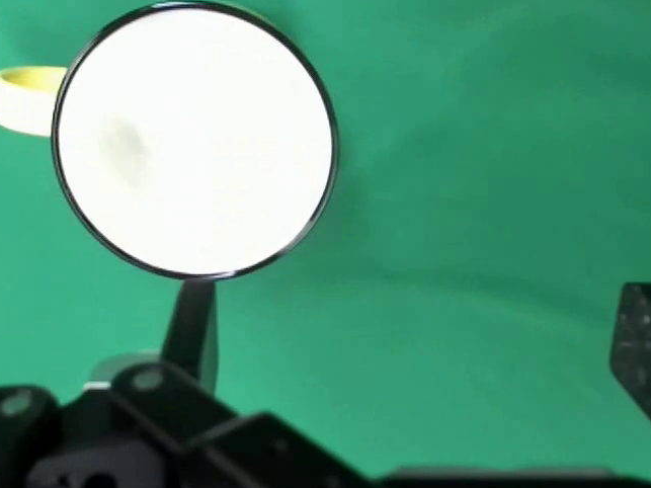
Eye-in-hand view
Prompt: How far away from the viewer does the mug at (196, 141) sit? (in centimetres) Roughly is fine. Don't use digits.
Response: twenty-five centimetres

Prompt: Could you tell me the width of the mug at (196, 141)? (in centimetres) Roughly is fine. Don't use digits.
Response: ten centimetres

